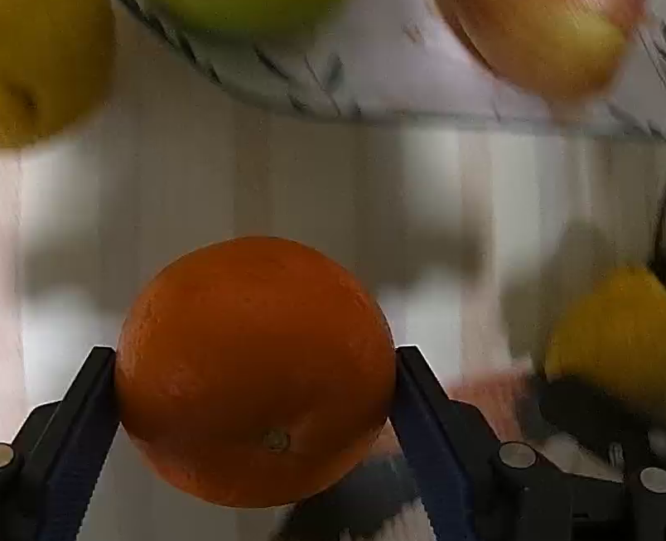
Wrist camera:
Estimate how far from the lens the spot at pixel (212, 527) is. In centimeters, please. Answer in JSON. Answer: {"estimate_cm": 15.7}
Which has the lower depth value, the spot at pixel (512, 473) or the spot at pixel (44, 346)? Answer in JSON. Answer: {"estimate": "spot at pixel (512, 473)"}
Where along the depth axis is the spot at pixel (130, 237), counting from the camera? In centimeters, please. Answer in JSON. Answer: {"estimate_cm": 14.6}
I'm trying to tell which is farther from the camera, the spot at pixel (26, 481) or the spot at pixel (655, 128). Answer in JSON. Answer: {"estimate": "spot at pixel (655, 128)"}
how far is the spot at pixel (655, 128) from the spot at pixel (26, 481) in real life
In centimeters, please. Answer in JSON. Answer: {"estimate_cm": 21.9}
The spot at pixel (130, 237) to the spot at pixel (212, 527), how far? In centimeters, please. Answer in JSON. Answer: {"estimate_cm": 10.3}
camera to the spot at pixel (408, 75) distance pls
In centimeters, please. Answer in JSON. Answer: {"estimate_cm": 15.3}
